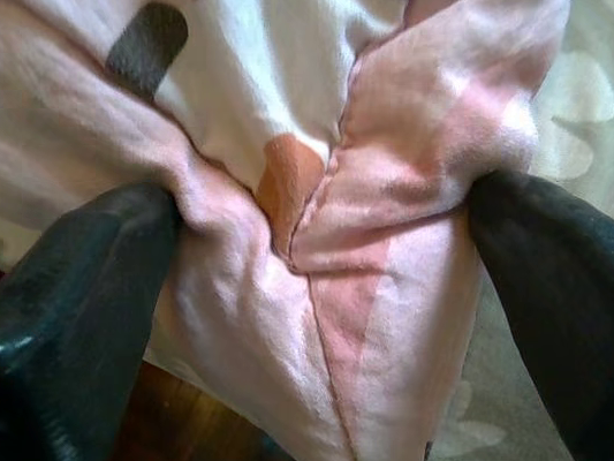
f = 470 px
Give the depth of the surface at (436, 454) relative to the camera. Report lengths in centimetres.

11.7 centimetres

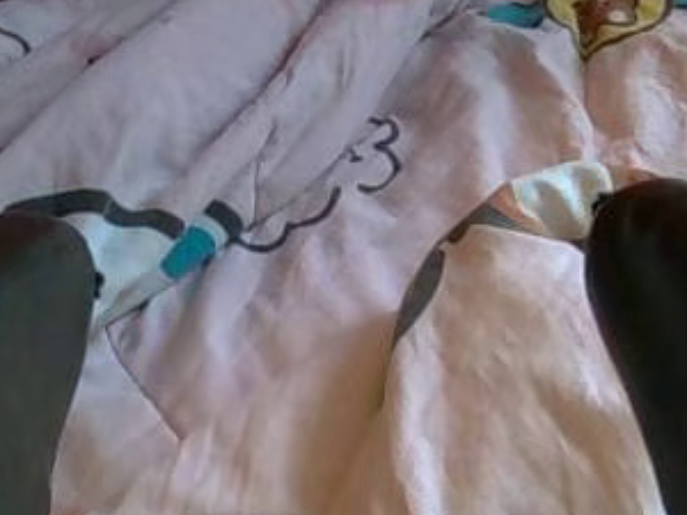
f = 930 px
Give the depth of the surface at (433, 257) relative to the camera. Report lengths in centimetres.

34.4 centimetres

